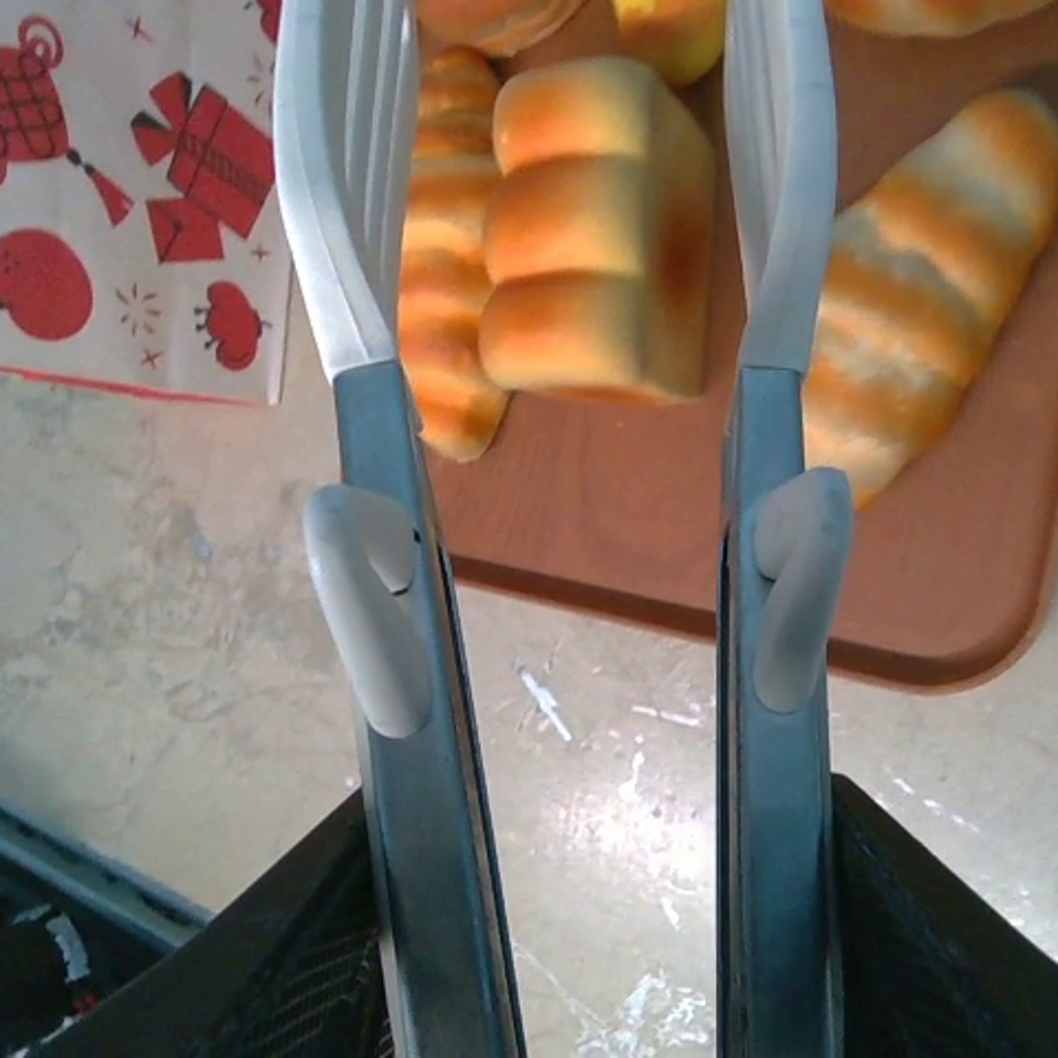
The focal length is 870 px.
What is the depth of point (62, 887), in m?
0.478
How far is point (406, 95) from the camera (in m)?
0.119
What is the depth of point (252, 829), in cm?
41.1
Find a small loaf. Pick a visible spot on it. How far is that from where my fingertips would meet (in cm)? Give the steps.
Where the fingertips would meet: pixel (606, 818), depth ≈ 9.6 cm
Small loaf: pixel (444, 287), depth ≈ 30.3 cm
Forward = object depth - fingertip depth = 30.3 - 9.6 = 20.7 cm
Right of the fingertips ≈ -5.4 cm
Down from the fingertips ≈ -11.6 cm
Straight-line distance = √(forward² + right² + down²) = √(20.7² + (-5.4)² + (-11.6)²) = 24.3 cm
